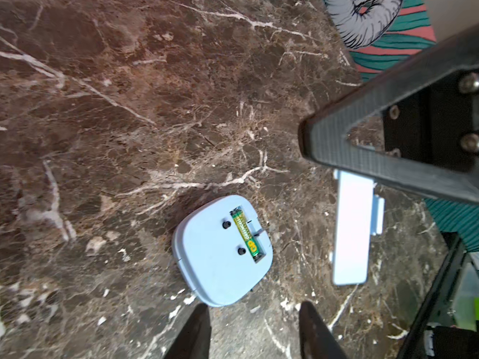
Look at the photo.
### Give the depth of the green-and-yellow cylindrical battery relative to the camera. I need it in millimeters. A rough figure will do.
~259 mm

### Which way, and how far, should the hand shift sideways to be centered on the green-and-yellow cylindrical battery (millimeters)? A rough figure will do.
6 mm left

